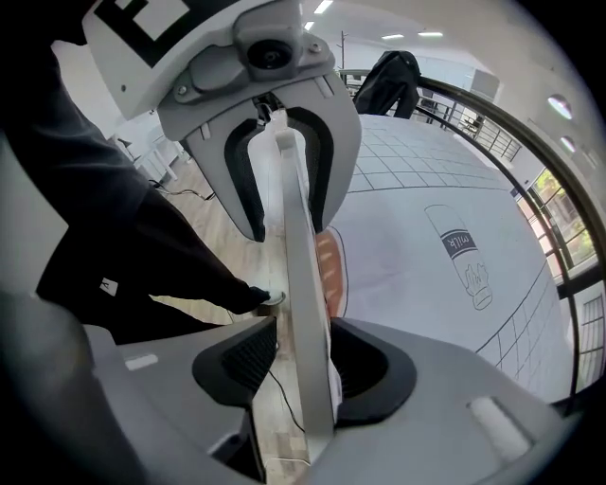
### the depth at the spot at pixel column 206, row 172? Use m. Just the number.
0.07

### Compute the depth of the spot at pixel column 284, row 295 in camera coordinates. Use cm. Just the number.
88

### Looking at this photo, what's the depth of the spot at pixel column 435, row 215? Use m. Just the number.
0.19

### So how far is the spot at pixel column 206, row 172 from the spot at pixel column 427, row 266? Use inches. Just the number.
10

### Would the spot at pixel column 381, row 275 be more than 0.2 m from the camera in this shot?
no

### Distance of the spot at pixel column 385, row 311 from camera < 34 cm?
yes

